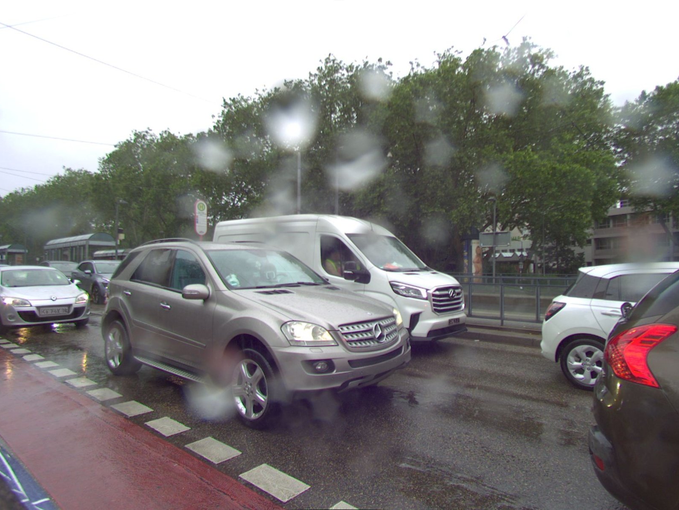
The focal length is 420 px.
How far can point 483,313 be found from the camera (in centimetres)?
1067

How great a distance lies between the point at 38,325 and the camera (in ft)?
29.7

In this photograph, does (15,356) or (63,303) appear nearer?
(15,356)

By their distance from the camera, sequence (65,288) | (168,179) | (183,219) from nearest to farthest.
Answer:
(65,288) < (168,179) < (183,219)

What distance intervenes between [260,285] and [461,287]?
373 centimetres

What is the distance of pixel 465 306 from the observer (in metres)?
7.23

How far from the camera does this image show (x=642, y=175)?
132 ft

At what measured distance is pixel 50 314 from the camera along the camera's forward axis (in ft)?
30.2

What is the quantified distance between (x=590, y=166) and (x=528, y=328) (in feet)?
93.0

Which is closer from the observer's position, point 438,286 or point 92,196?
point 438,286

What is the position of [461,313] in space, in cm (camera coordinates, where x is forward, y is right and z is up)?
(702, 202, -93)

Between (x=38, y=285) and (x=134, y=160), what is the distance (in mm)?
58329

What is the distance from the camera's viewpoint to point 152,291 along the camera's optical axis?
5.03 m

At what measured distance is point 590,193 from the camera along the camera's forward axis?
2844cm

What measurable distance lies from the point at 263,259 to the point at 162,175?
172ft

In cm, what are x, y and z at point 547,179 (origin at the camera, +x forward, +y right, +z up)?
(3090, 1522, 540)

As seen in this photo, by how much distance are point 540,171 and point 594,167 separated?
202 inches

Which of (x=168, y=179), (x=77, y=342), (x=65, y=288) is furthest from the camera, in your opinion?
(x=168, y=179)

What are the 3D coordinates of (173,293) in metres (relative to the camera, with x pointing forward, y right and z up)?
(4.79, -1.87, -0.42)

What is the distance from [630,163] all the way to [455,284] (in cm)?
4451

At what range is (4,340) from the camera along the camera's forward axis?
8.40 m

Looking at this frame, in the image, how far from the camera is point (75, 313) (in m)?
9.63

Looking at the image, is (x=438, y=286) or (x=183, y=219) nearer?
(x=438, y=286)
